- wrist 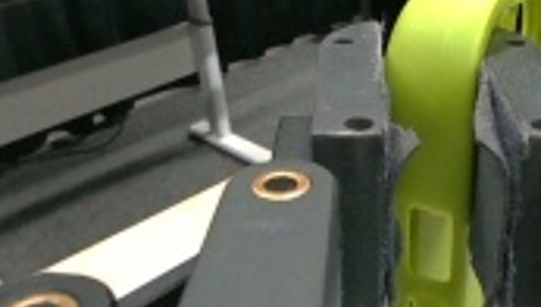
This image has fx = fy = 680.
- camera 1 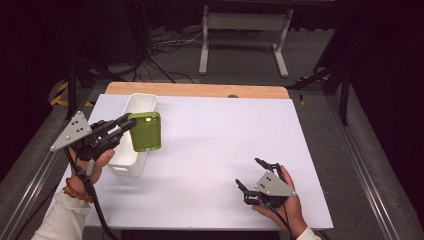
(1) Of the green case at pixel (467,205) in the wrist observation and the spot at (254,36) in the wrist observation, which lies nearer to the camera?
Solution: green case at pixel (467,205) in the wrist observation
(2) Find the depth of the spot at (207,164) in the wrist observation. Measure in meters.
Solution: 2.04
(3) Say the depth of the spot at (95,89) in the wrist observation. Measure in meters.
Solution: 1.91
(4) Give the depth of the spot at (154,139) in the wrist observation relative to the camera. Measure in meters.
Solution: 2.24
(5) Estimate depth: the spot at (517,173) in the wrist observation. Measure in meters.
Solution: 0.08
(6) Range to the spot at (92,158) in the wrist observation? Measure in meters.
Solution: 2.18
